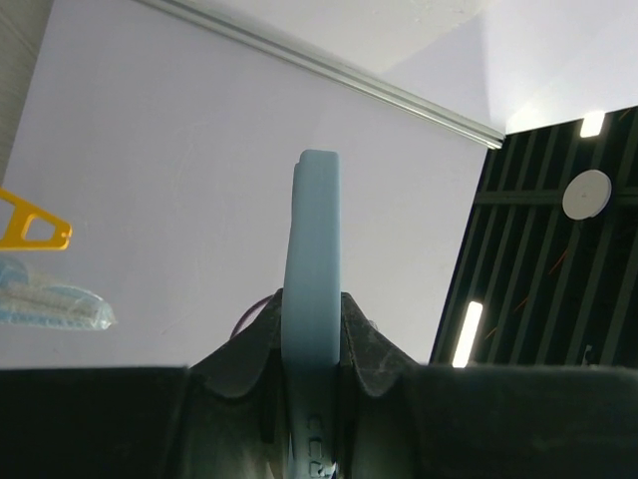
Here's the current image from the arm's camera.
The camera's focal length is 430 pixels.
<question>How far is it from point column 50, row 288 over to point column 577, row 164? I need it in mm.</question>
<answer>~2322 mm</answer>
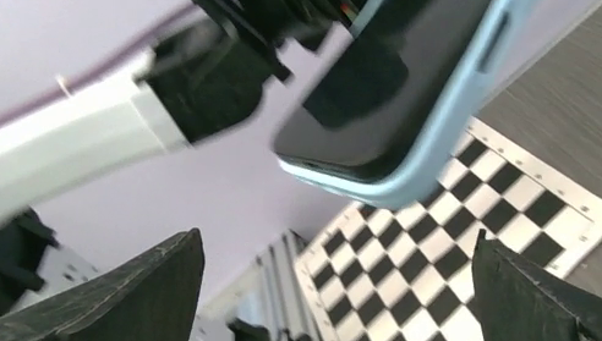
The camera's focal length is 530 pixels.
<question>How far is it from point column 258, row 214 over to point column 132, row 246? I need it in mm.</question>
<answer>~196 mm</answer>
